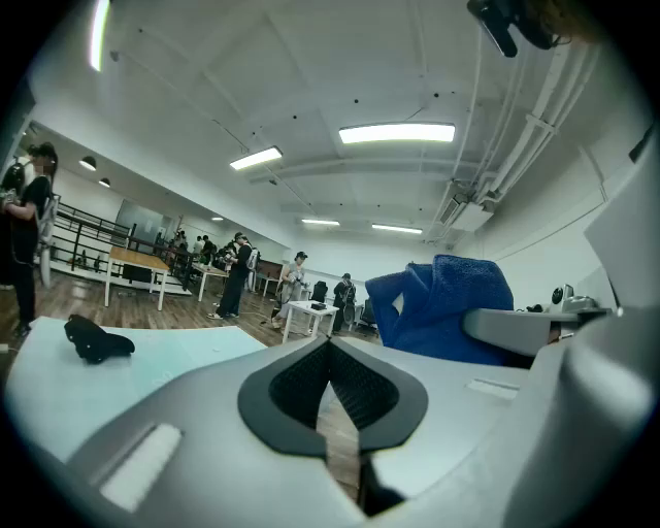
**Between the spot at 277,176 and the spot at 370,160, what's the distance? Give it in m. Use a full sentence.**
The spot at 370,160 lies at a distance from the spot at 277,176 of about 1.77 meters.

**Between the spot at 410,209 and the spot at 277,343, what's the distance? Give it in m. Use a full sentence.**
The vector from the spot at 410,209 to the spot at 277,343 has a length of 4.03 meters.

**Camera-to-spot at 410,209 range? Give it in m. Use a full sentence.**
From where the picture was taken, the spot at 410,209 is about 3.45 meters away.

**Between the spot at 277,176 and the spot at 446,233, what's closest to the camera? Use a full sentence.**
Between the spot at 277,176 and the spot at 446,233, the lens is nearest to the spot at 277,176.

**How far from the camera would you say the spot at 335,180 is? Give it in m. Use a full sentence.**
Looking through the camera, the spot at 335,180 is about 3.29 meters away.

